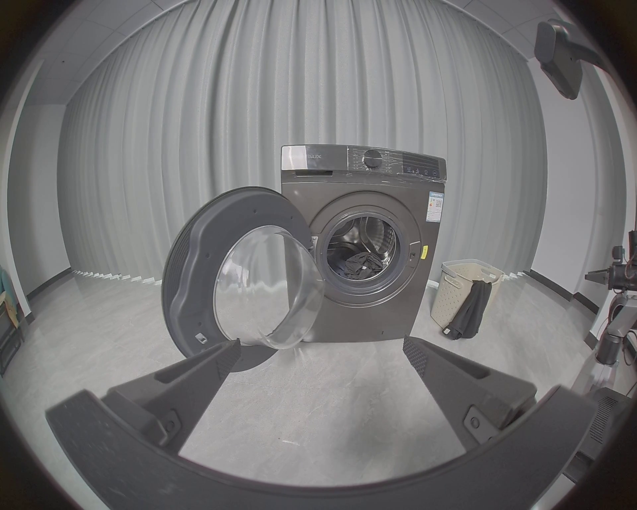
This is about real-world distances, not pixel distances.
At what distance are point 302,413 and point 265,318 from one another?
40.0 centimetres

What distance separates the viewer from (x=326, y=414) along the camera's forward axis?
0.468m

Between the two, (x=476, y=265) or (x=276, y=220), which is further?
(x=476, y=265)

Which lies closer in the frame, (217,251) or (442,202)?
(217,251)

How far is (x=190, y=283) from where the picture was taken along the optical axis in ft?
0.763

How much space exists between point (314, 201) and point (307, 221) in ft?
0.234

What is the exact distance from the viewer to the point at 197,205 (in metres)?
1.013

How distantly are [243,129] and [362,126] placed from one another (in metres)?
0.745

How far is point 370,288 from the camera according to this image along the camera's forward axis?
2.217 feet

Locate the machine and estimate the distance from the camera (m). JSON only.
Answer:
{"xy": [371, 292], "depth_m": 0.678}

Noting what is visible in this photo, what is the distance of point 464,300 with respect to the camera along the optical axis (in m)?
0.674

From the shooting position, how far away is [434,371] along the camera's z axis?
6.6 cm

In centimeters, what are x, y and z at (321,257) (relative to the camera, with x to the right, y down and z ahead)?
(1.3, 0.8, 63.2)

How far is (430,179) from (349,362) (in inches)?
31.61

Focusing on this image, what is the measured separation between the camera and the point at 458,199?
103.5 cm

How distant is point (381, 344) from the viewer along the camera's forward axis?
773mm

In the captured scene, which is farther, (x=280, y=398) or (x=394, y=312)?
(x=394, y=312)

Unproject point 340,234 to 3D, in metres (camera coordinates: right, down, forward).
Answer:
(0.117, -0.105, 0.896)
